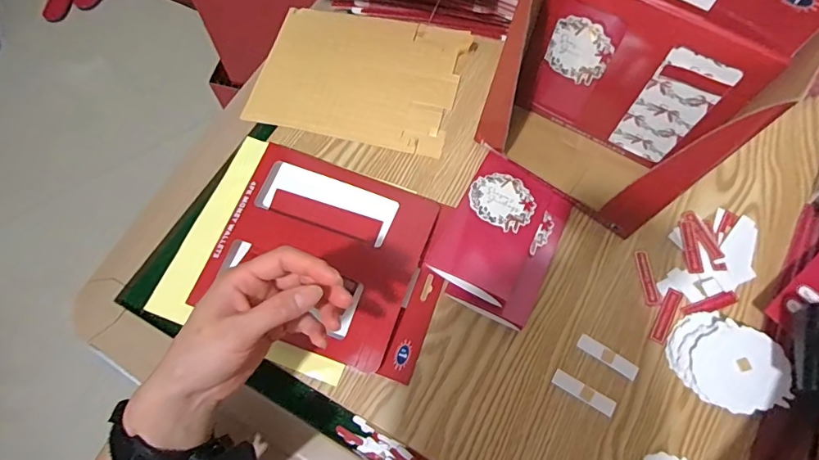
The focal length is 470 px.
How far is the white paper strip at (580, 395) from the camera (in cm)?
43.6
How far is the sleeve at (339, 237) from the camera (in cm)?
47.4
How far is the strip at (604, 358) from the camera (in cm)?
45.0
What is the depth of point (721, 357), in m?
0.418
